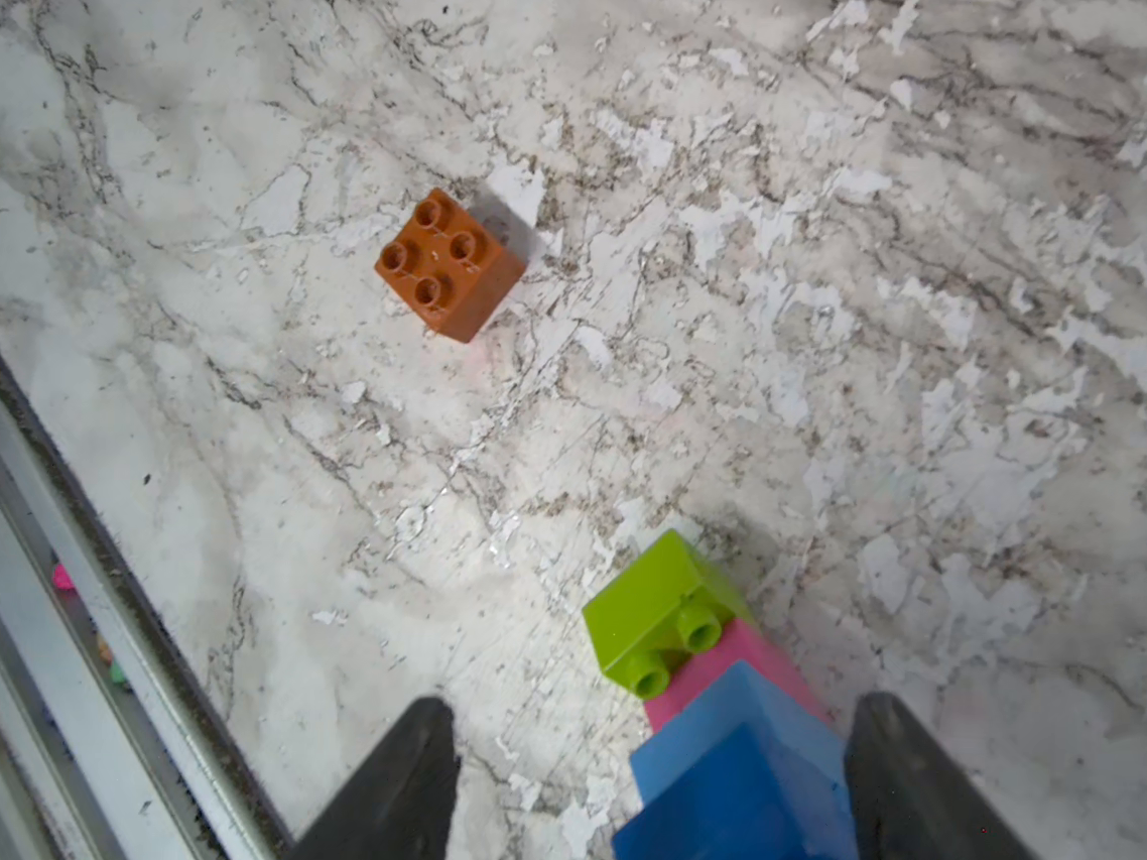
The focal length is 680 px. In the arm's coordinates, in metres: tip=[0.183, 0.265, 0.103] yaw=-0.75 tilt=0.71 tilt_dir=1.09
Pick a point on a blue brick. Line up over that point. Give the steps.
Blue brick: at (741, 813)
Going straight down, the gripper lands at: (701, 652)
Offset right in the picture ≈ 0.012 m
Offset up in the picture ≈ -0.015 m
Picture right, in the arm's axes = (cos(yaw), sin(yaw)) = (cos(-0.75), sin(-0.75)) = (0.732, -0.682)
Picture up, in the arm's axes = (-sin(yaw), cos(yaw)) = (0.682, 0.732)
Move = offset right * picture right + offset up * picture up = 0.012 * (0.732, -0.682) + (-0.015) * (0.682, 0.732) = (-0.001, -0.019) m
New position = tip + move = (0.183, 0.265) + (-0.001, -0.019) = (0.182, 0.246) m
Length of the move = sqrt((-0.001)^2 + (-0.019)^2) = 0.019 m
Lined up before moving (within 0.02 m)? 0.019 < 0.02, so yes
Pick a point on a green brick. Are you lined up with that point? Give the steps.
Green brick: at (661, 592)
Going straight down, the gripper lands at: (701, 652)
Offset right in the picture ≈ -0.009 m
Offset up in the picture ≈ 0.012 m
Picture right, in the arm's axes = (cos(yaw), sin(yaw)) = (cos(-0.75), sin(-0.75)) = (0.732, -0.682)
Picture up, in the arm's axes = (-sin(yaw), cos(yaw)) = (0.682, 0.732)
Move = offset right * picture right + offset up * picture up = -0.009 * (0.732, -0.682) + 0.012 * (0.682, 0.732) = (0.002, 0.015) m
New position = tip + move = (0.183, 0.265) + (0.002, 0.015) = (0.185, 0.280) m
Length of the move = sqrt(0.002^2 + 0.015^2) = 0.015 m
Lined up (within 0.02 m)? 0.015 < 0.02, so yes
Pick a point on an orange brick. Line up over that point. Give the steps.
Orange brick: at (452, 263)
Going straight down, the gripper lands at: (701, 652)
Offset right in the picture ≈ -0.076 m
Offset up in the picture ≈ 0.097 m
Picture right, in the arm's axes = (cos(yaw), sin(yaw)) = (cos(-0.75), sin(-0.75)) = (0.732, -0.682)
Picture up, in the arm's axes = (-sin(yaw), cos(yaw)) = (0.682, 0.732)
Move = offset right * picture right + offset up * picture up = -0.076 * (0.732, -0.682) + 0.097 * (0.682, 0.732) = (0.011, 0.123) m
New position = tip + move = (0.183, 0.265) + (0.011, 0.123) = (0.194, 0.388) m
Length of the move = sqrt(0.011^2 + 0.123^2) = 0.123 m
Lined up before moving (within 0.02 m)? 0.123 >= 0.02, so no
